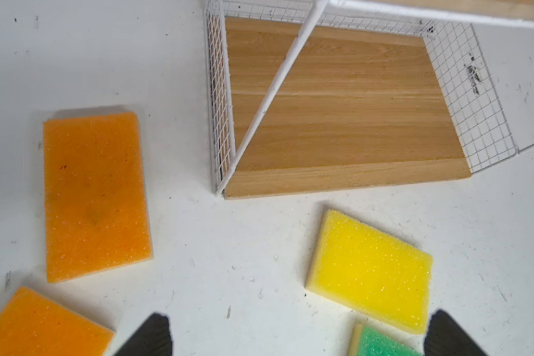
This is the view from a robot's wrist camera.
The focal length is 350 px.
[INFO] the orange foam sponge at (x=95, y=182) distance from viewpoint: 27.3 cm
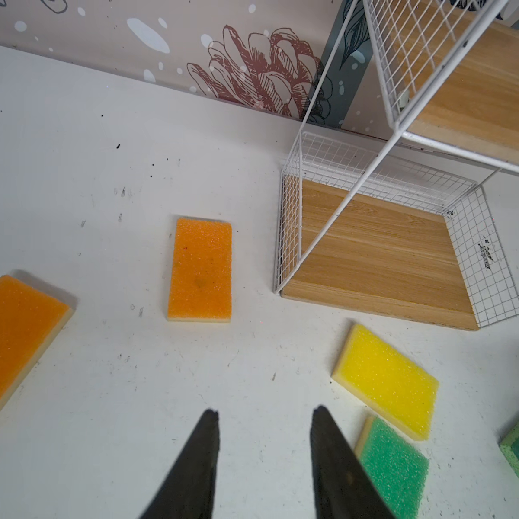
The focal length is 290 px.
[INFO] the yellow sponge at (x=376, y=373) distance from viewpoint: 33.4 cm
